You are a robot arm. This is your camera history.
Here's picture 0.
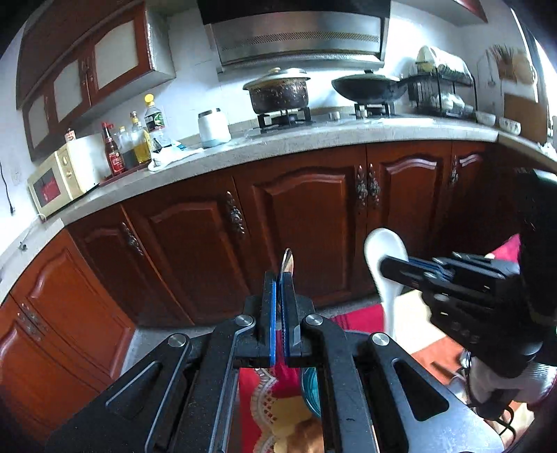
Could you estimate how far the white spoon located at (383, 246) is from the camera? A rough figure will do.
Roughly 0.17 metres from the viewpoint.
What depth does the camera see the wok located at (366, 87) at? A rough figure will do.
About 0.62 metres from the camera.
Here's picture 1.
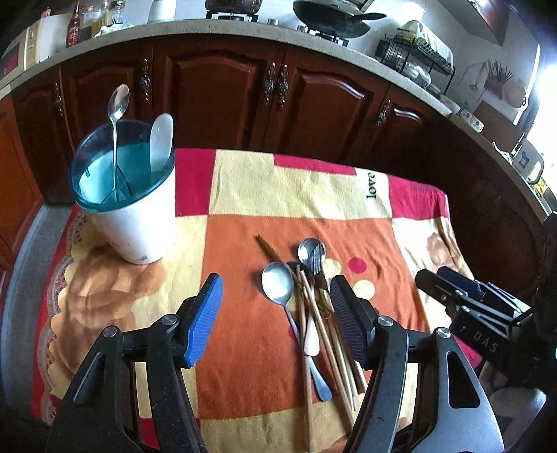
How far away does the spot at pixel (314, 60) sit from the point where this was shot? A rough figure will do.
That's 0.50 metres.
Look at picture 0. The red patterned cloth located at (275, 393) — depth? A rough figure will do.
I'd estimate 0.28 metres.
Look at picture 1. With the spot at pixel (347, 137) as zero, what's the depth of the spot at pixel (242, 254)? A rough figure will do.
Around -0.48 metres, I think.
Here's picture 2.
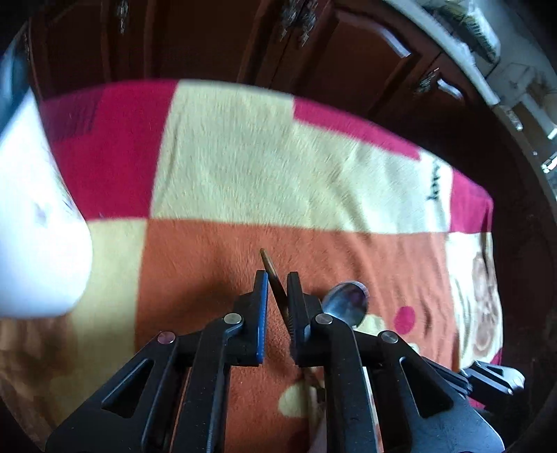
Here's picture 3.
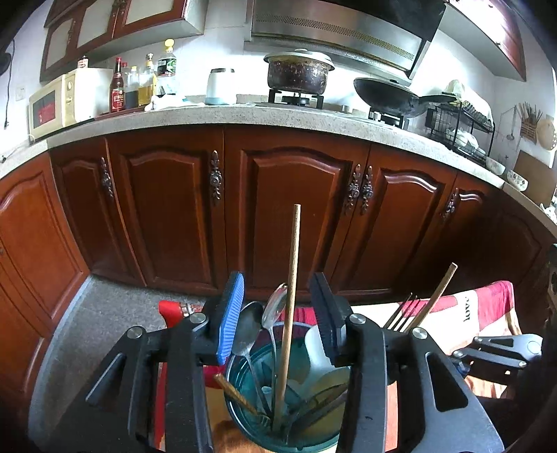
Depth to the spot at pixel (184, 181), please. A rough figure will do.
Estimated at 0.57 metres.
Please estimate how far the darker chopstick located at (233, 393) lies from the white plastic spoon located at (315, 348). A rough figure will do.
Estimated: 0.09 metres.
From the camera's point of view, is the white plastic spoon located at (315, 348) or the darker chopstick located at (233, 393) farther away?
The farther one is the white plastic spoon.
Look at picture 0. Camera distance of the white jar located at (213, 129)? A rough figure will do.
Around 0.65 metres.
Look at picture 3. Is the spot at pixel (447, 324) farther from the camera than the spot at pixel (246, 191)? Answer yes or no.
No
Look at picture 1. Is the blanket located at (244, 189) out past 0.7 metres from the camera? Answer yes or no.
No
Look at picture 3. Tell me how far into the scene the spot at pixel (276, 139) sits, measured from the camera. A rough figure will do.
I'd estimate 0.52 metres.
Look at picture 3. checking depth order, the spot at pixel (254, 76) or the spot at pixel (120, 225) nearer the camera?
The spot at pixel (120, 225), by the look of it.
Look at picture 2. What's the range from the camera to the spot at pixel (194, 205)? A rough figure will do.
It's about 0.14 metres away.
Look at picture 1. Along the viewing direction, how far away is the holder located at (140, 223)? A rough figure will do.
Looks like 0.17 metres.
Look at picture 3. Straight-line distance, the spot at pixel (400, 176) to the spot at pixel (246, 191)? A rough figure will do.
That's roughly 0.48 metres.
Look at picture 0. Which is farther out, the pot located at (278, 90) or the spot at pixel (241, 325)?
the pot located at (278, 90)
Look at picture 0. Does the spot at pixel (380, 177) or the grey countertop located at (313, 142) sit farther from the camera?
The spot at pixel (380, 177) sits farther back.
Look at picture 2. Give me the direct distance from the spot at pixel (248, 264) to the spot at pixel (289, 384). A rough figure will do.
Around 0.09 metres, point to point.
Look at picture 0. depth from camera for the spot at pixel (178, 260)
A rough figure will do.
Depth: 0.71 metres.
